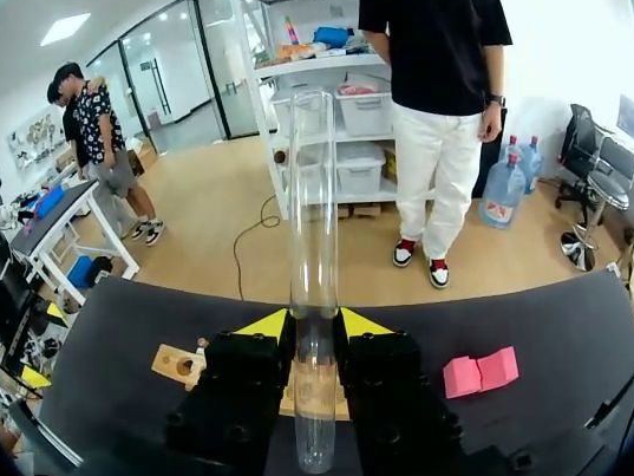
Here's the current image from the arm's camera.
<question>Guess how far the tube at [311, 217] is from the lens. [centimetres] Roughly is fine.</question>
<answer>10 centimetres</answer>
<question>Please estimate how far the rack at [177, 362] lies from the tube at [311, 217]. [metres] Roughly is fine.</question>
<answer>0.23 metres</answer>
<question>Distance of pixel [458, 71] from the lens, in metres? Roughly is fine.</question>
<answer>0.56 metres</answer>
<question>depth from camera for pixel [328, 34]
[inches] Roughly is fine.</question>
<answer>40 inches</answer>
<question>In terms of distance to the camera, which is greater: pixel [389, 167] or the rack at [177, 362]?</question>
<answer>pixel [389, 167]</answer>
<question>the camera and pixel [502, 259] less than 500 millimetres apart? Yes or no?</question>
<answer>no</answer>
